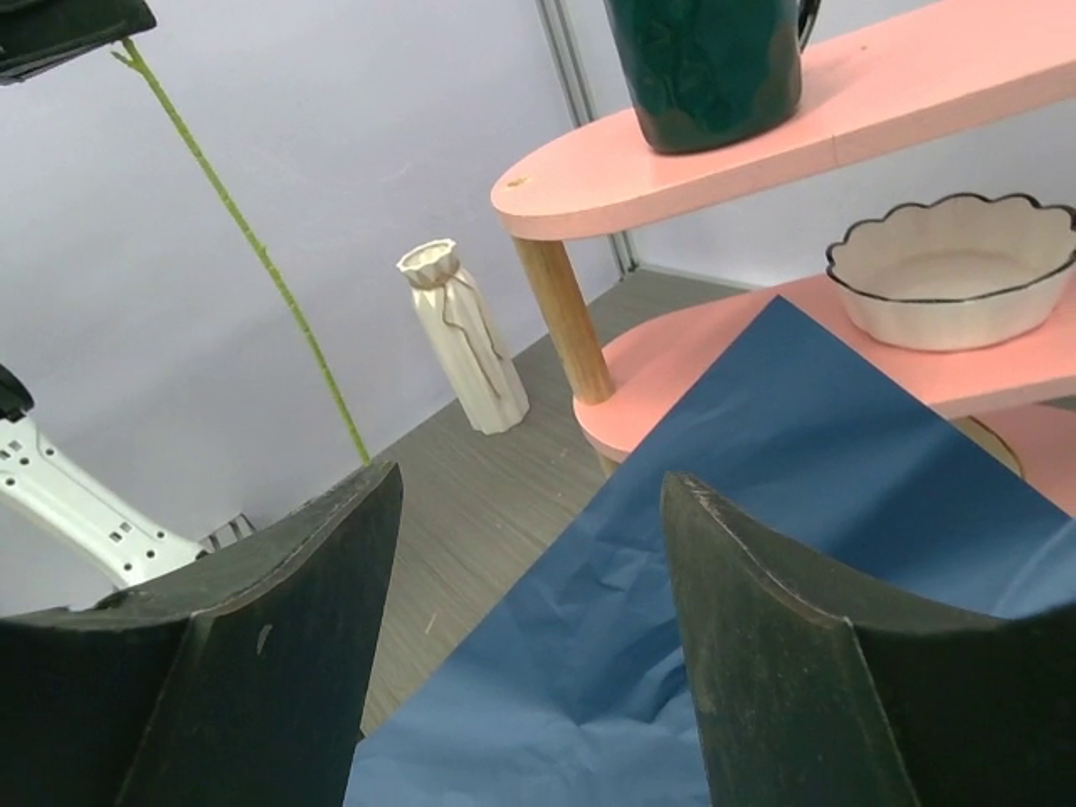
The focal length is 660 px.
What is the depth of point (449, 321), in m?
0.744
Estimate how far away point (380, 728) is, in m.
0.509
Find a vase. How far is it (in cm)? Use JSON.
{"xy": [449, 303], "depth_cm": 73.4}
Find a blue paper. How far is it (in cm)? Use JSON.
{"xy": [559, 706], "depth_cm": 49.2}
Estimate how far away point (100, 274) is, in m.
0.719
